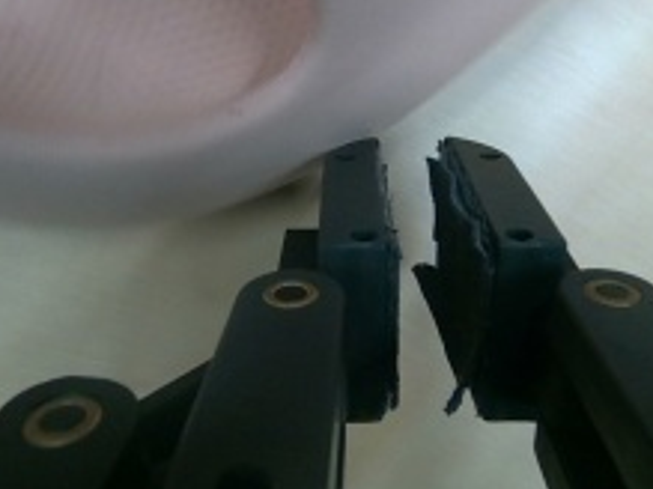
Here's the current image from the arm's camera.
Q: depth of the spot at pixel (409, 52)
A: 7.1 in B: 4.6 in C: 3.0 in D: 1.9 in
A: B
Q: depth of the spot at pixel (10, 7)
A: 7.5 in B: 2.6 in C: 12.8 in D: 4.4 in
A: D
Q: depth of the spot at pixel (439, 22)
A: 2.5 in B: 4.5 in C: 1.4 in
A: B
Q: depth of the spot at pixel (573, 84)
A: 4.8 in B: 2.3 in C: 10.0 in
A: A
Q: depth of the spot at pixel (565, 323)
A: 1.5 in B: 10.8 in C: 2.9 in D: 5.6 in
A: C
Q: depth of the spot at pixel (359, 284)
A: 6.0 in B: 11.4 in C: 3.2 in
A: C
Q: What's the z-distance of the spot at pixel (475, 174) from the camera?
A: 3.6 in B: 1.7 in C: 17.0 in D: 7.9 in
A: A
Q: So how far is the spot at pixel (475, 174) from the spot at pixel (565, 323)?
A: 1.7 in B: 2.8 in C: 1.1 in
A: C
